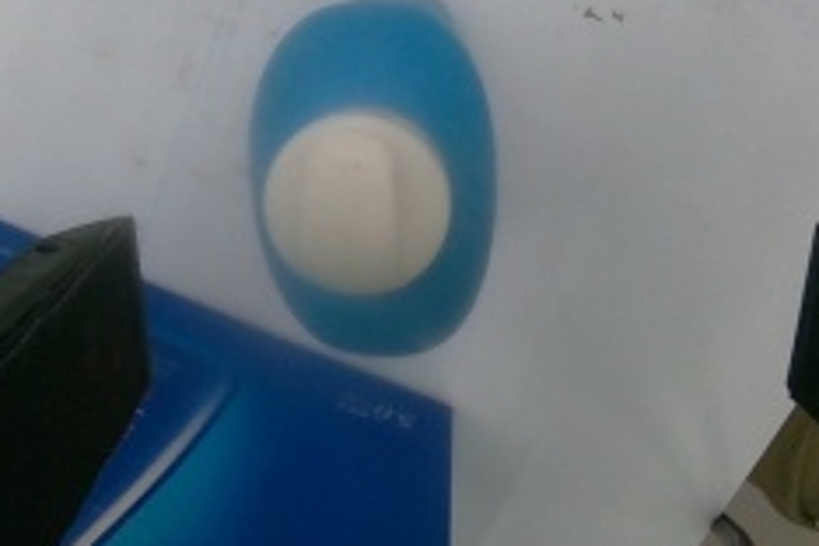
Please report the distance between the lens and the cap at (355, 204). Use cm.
12.4 cm
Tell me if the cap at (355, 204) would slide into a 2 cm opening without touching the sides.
no
